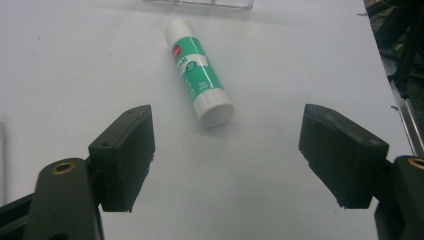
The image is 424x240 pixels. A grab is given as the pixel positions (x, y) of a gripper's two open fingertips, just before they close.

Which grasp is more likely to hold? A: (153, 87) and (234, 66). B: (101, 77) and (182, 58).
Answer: A

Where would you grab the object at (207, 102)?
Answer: [[166, 83], [220, 67]]

